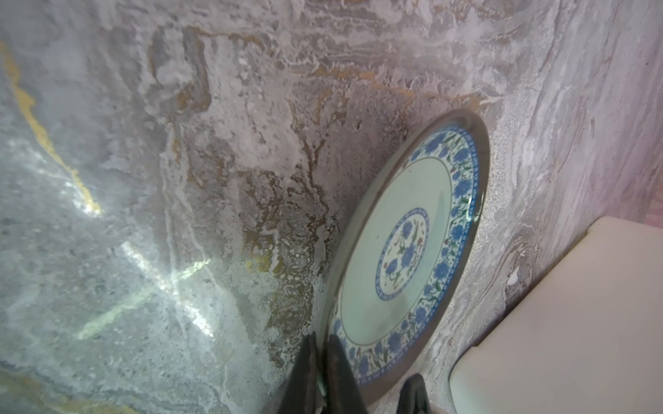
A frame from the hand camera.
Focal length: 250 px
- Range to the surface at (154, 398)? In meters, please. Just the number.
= 0.119
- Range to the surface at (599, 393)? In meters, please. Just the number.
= 0.204
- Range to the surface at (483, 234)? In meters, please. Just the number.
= 0.207
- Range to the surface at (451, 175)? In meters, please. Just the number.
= 0.151
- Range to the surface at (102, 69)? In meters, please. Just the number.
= 0.074
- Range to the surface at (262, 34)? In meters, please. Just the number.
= 0.091
